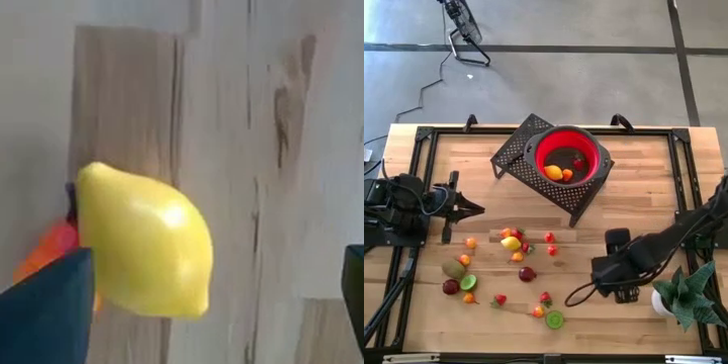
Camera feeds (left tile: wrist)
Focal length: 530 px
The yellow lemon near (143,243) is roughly 4.3 cm across.
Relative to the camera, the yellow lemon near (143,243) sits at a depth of 16.9 cm.
